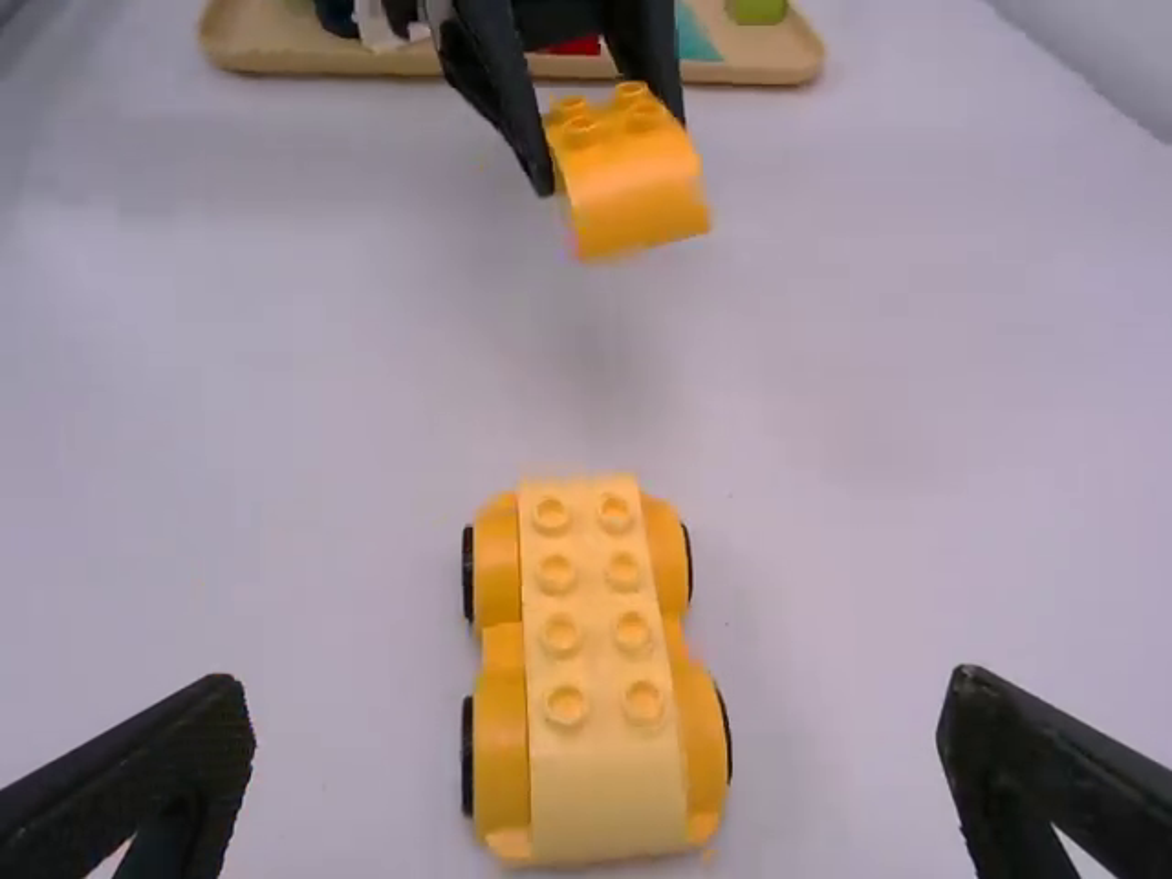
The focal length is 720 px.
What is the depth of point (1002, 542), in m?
0.238
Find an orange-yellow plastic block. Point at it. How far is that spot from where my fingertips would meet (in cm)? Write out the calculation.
Where the fingertips would meet: pixel (593, 711), depth ~ 9.5 cm
Orange-yellow plastic block: pixel (625, 154), depth ~ 16.9 cm
Forward = object depth - fingertip depth = 16.9 - 9.5 = 7.4 cm
Right of the fingertips ~ 0.8 cm
Down from the fingertips ~ -10.4 cm
Total distance = sqrt(forward**2 + right**2 + down**2) = sqrt(7.4**2 + 0.8**2 + (-10.4)**2) = 12.8 cm
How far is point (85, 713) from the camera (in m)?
0.181
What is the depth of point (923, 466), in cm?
25.8
